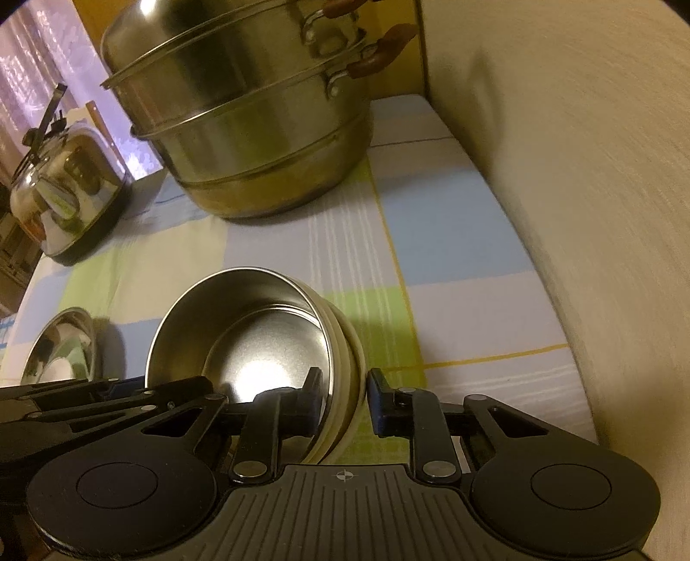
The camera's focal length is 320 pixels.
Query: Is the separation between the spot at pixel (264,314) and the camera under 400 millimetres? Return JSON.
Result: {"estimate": true}
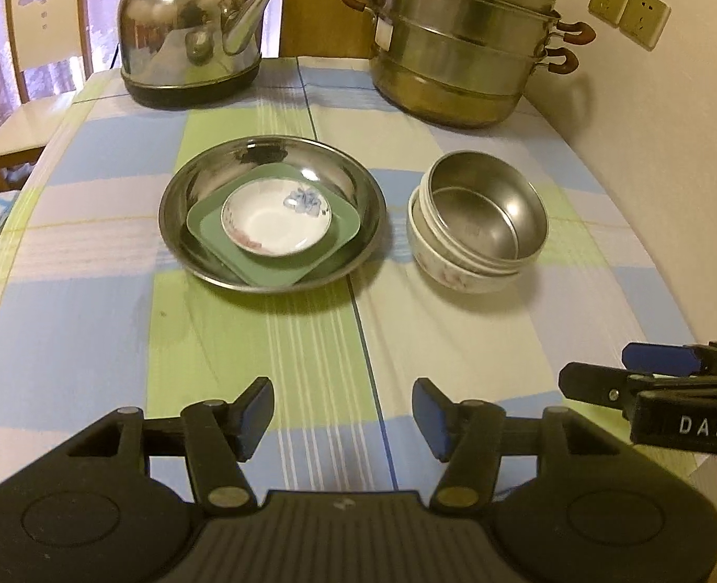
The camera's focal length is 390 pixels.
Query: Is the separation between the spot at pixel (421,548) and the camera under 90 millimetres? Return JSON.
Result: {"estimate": true}
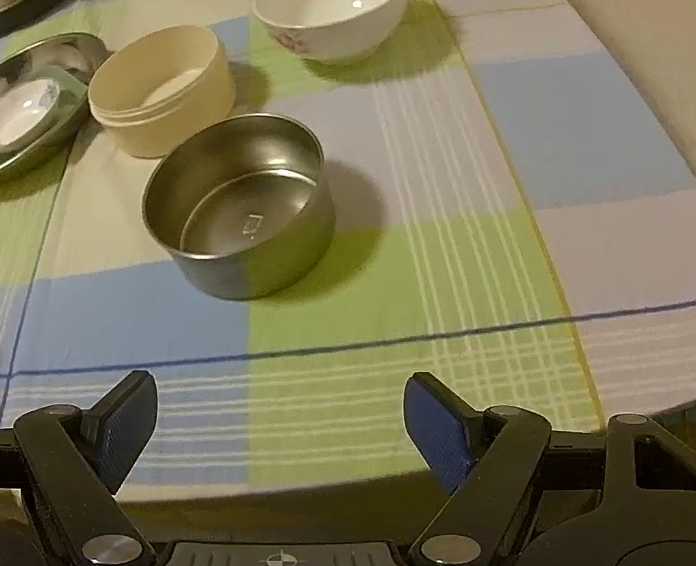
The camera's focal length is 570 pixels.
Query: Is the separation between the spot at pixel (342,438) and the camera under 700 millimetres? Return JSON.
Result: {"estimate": true}
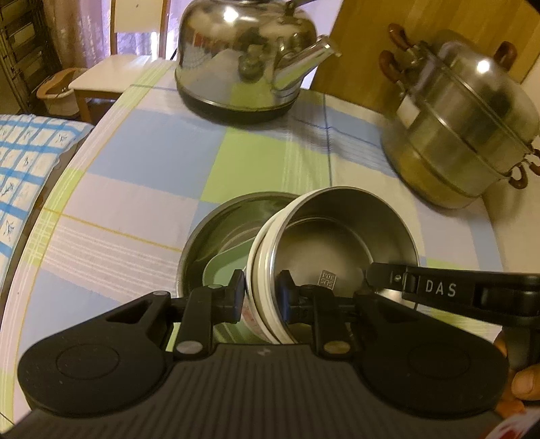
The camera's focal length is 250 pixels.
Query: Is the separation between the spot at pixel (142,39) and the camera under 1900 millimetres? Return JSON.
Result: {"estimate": true}
